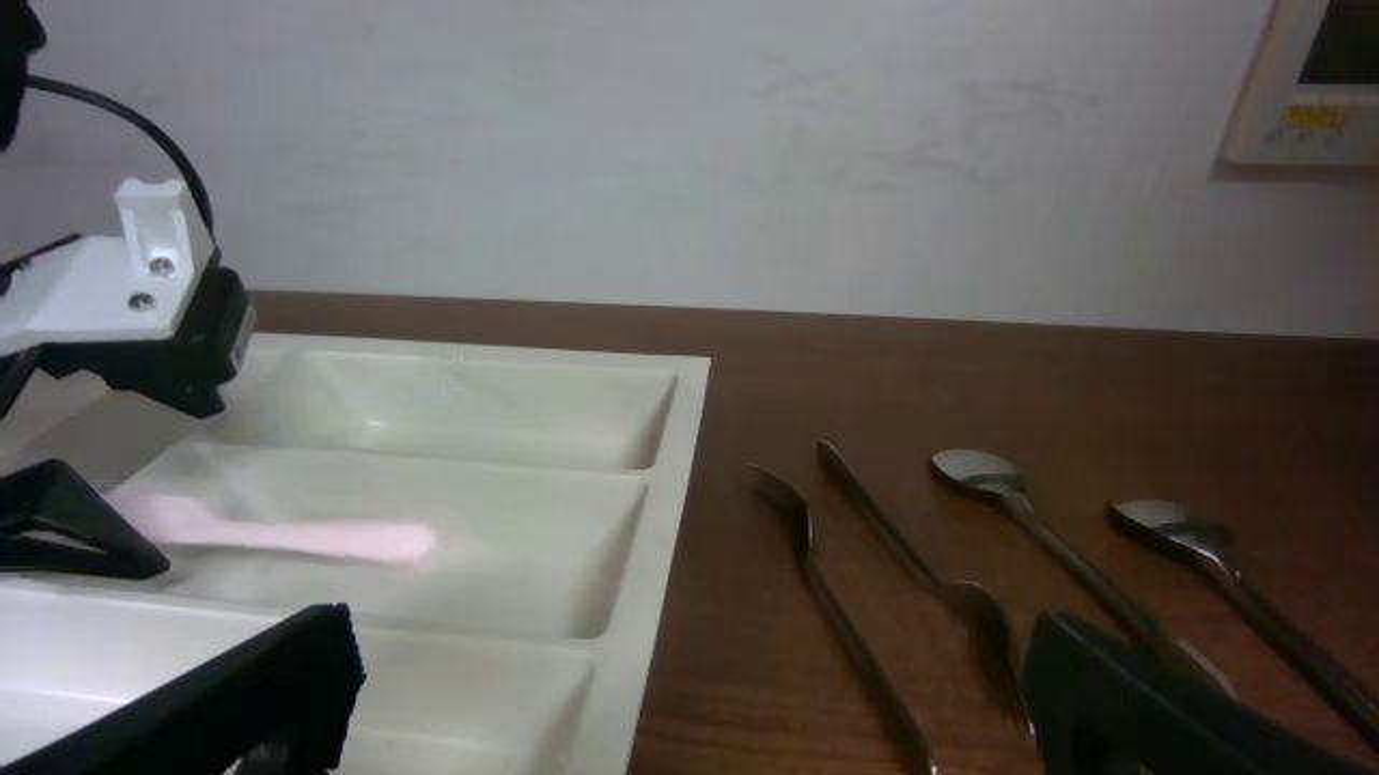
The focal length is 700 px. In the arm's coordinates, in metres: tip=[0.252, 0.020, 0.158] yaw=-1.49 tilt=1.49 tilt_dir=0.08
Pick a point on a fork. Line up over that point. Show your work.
Fork: pixel (837, 614)
Where the gripper would land: below the image
Offset right in the image ≈ 0.069 m
Offset up in the image ≈ 0.161 m
Image right, in the arm's axes = (cos(yaw), sin(yaw)) = (cos(-1.49), sin(-1.49)) = (0.081, -0.997)
Image up, in the arm's axes = (-sin(yaw), cos(yaw)) = (0.997, 0.081)
Move = offset right × image right + offset up × image up = 0.069 × (0.081, -0.997) + 0.161 × (0.997, 0.081) = (0.166, -0.056) m
Goal = tip + move = (0.252, 0.020) + (0.166, -0.056) = (0.418, -0.036) m
Length of the move = √(0.166² + (-0.056)²) = 0.175 m
Lined up already (within 0.02 m)? 0.175 ≥ 0.02, so no
